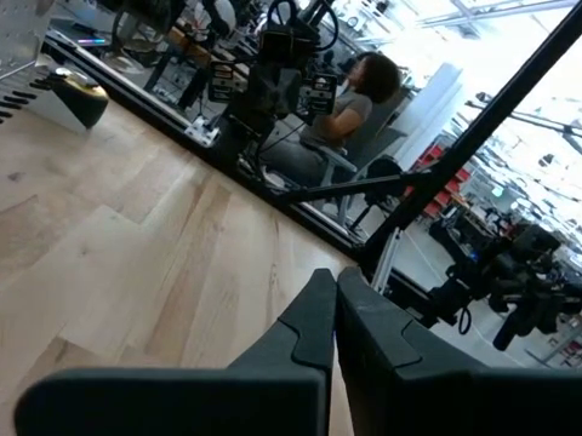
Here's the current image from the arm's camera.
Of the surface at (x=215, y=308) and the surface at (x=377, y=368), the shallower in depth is the surface at (x=377, y=368).
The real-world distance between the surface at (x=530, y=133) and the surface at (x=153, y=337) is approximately 470.4 centimetres.
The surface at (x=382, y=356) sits 6.3 centimetres from the camera.
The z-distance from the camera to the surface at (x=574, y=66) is 373.6 centimetres.
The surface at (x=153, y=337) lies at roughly 31.8 centimetres from the camera.
